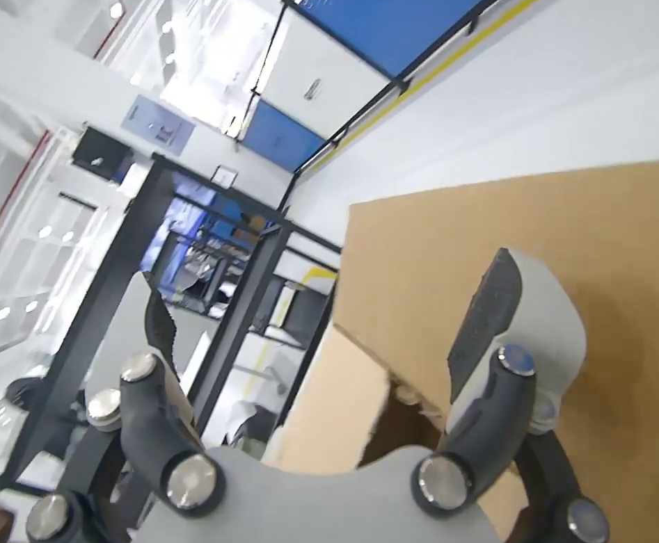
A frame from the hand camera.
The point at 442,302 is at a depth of 197 millimetres.
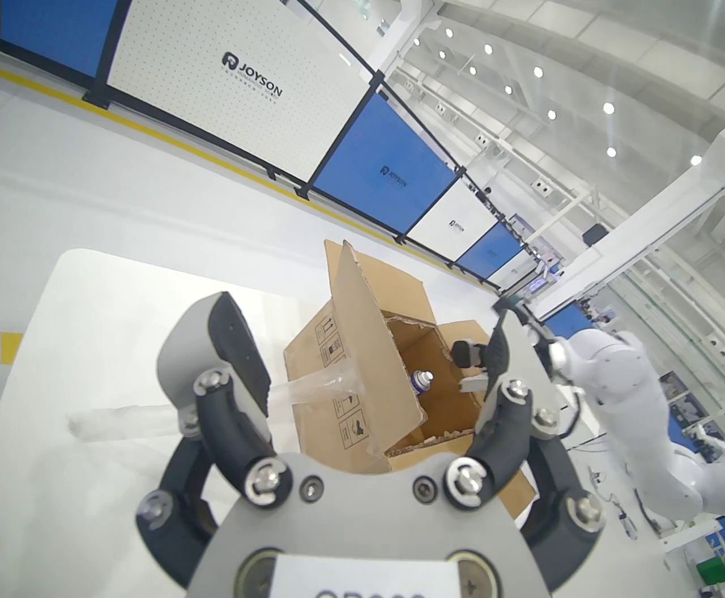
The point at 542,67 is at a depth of 5018 millimetres.
